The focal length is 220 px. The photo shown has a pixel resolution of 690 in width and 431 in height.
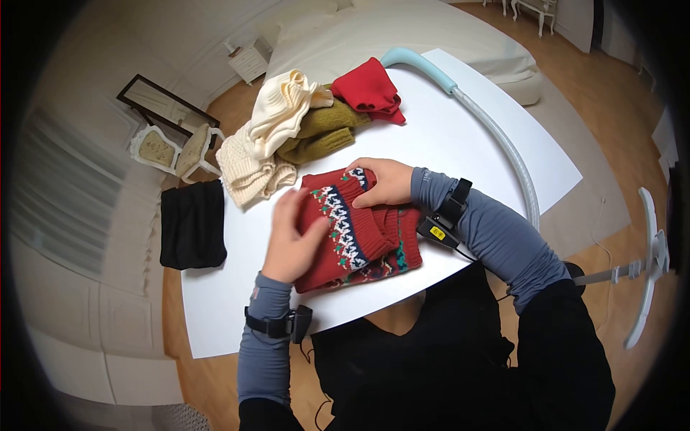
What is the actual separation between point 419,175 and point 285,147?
12.79 inches

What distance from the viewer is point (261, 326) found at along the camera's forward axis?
296 mm

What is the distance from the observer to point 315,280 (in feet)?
1.164

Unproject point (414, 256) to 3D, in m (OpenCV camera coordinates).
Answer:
(0.106, 0.060, 0.336)

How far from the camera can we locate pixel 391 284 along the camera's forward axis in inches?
14.57

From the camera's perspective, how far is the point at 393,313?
1.013m

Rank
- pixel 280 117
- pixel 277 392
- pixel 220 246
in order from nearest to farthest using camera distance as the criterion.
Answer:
pixel 277 392
pixel 280 117
pixel 220 246

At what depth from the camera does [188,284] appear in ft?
1.994

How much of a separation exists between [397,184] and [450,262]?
0.528ft

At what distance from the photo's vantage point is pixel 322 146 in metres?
0.506

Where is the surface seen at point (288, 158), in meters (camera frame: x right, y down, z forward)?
(-0.148, -0.148, 0.521)

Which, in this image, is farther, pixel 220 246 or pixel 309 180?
pixel 220 246

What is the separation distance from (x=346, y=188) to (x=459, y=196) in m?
0.192

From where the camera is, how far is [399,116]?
0.467 m

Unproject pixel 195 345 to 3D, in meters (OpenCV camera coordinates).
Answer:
(-0.488, 0.408, 0.498)

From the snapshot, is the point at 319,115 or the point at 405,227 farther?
the point at 319,115

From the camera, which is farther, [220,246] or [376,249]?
[220,246]

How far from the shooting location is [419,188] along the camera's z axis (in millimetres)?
317

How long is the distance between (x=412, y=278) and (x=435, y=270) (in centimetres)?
4.2

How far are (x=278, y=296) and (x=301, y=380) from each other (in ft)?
3.654

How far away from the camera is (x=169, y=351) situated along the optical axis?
169.0 centimetres

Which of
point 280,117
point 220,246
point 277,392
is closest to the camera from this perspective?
point 277,392

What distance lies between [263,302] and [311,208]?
183 millimetres
